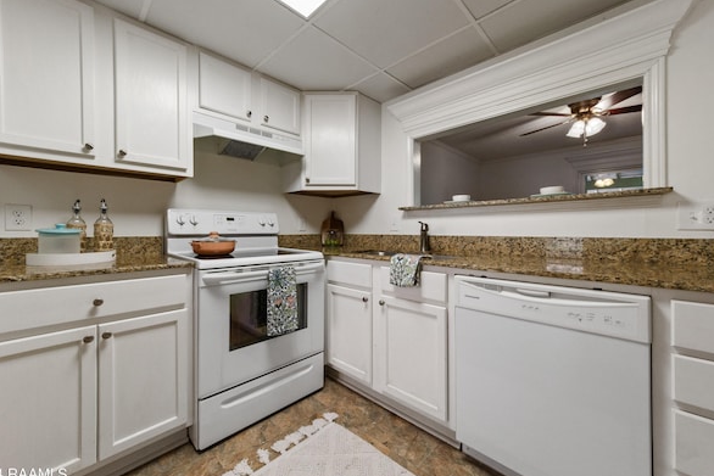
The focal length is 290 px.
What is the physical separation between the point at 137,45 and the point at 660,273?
2561 mm

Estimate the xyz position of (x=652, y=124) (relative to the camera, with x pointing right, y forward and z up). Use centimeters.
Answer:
(135, 138, 52)

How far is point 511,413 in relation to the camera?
1.24 metres

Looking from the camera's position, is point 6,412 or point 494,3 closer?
point 6,412

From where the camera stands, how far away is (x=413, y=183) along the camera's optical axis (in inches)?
90.3

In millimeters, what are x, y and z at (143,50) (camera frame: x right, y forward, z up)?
(-1128, 1503, 987)

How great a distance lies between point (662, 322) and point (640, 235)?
26.3 inches

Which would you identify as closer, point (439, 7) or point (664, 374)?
point (664, 374)

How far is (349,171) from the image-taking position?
7.39ft

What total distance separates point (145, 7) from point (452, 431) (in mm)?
2615

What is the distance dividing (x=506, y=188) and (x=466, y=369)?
4.29 metres

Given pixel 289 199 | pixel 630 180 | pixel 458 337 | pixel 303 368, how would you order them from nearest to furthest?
pixel 458 337
pixel 303 368
pixel 289 199
pixel 630 180

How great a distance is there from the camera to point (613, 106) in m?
3.00

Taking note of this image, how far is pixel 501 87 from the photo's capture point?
5.96 feet

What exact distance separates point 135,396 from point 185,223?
975 millimetres

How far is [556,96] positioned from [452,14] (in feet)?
2.37

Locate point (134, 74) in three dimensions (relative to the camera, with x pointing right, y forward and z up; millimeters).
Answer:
(-1154, 1477, 844)

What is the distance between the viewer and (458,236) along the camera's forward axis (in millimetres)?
2048

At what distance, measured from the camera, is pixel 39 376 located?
105cm

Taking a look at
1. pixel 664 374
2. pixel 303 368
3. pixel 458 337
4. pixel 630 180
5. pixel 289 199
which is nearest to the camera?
pixel 664 374

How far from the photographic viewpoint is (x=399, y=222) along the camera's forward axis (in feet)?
7.81

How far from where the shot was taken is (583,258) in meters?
1.58
